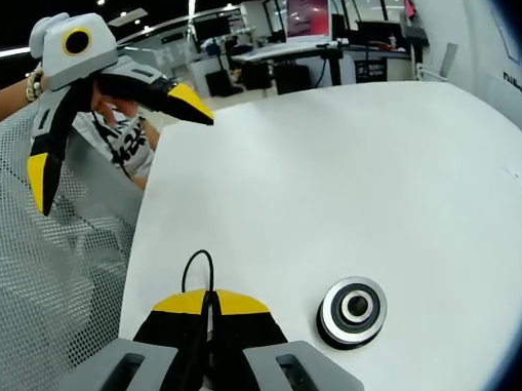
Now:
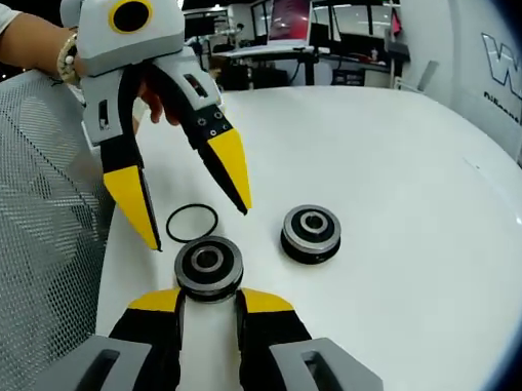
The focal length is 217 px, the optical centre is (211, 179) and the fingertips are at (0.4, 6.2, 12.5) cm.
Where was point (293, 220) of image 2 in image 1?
[334, 302]
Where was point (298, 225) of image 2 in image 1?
[339, 311]
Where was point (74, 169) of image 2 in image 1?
[84, 215]
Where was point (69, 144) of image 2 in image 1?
[77, 191]
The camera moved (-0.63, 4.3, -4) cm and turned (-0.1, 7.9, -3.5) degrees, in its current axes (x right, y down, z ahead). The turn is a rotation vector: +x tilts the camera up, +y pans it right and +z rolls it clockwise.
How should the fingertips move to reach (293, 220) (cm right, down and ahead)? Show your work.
In image 1: (334, 302)
Lens distortion: too large to triangulate
Depth ≈ 13.9 cm
Right of the camera ≈ 5.6 cm
Down from the camera ≈ 2.8 cm
From the fingertips = (right, down, depth) − fingertips = (5.6, 2.8, 13.9) − (0.4, 6.2, 12.5) = (5.2, -3.4, 1.4) cm
Between the fingers? no
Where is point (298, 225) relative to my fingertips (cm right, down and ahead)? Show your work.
In image 1: (339, 311)
Lens distortion: too large to triangulate
Depth ≈ 13.4 cm
Right of the camera ≈ 5.8 cm
Down from the camera ≈ 3.0 cm
From the fingertips = (right, down, depth) − fingertips = (5.8, 3.0, 13.4) − (0.4, 6.2, 12.5) = (5.4, -3.2, 0.9) cm
Between the fingers? no
